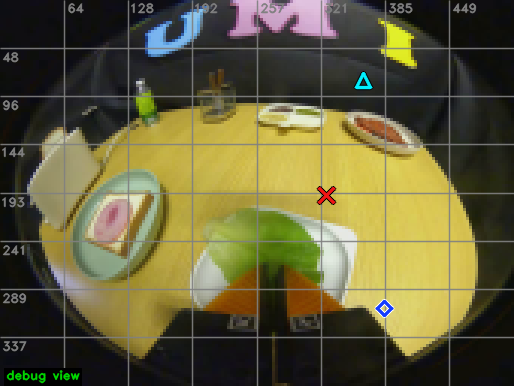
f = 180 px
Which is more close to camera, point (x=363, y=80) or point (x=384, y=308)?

point (x=384, y=308)

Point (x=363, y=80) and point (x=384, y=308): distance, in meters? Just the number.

0.688

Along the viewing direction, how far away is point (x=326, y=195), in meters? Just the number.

0.216

